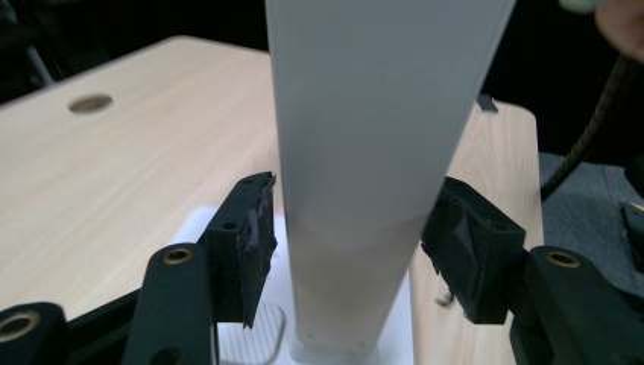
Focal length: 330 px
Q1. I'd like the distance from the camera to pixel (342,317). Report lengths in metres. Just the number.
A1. 0.141

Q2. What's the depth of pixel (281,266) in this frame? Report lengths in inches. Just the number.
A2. 9.2

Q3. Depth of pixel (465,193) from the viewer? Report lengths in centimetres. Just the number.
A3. 8.9

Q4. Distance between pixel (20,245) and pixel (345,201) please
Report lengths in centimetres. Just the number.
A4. 29.0

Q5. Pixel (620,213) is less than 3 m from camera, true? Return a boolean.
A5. True

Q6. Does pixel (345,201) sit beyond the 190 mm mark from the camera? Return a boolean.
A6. False

